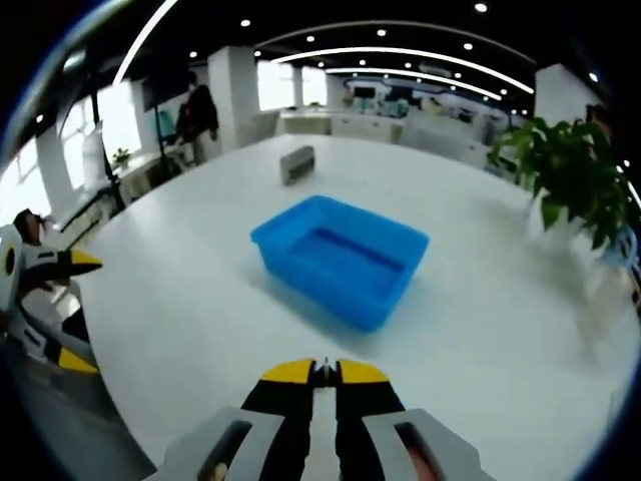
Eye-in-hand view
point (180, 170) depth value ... 172 centimetres
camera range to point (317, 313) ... 21 centimetres
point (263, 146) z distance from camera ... 84 centimetres
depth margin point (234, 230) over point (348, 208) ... 5 centimetres
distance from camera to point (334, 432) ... 12 centimetres
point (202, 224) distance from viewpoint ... 35 centimetres
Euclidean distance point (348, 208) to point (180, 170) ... 225 centimetres
